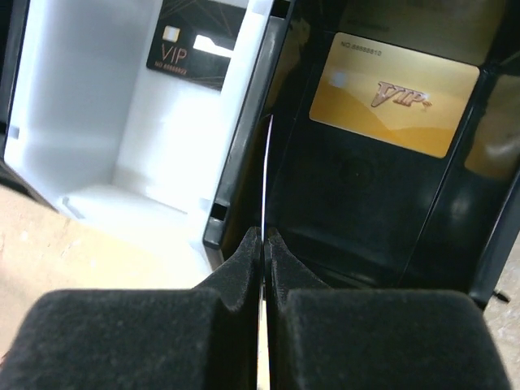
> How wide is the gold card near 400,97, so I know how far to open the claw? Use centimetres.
Close to 5.4cm.
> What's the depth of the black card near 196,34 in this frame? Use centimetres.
The camera is 21.4cm from the black card near 196,34.
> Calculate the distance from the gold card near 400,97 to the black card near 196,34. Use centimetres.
Close to 13.9cm.
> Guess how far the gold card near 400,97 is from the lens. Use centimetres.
Close to 19.1cm.
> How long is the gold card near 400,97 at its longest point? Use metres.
0.085m or so.
